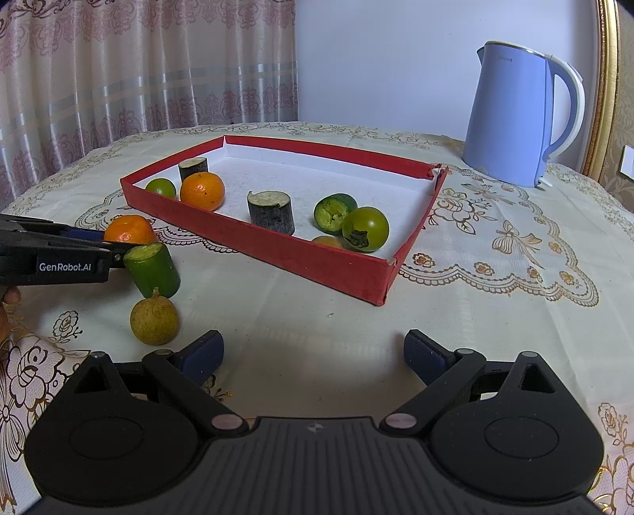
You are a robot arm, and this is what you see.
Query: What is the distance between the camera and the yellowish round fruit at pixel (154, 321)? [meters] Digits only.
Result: 0.144
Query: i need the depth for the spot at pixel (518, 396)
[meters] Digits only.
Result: 0.056
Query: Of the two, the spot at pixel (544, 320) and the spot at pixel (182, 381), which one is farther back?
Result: spot at pixel (544, 320)
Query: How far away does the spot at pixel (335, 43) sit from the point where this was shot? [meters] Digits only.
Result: 0.972
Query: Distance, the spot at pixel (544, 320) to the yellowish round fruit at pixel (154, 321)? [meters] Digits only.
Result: 0.251
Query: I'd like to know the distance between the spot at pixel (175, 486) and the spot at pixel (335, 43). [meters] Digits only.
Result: 1.334
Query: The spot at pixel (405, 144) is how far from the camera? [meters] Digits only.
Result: 0.496
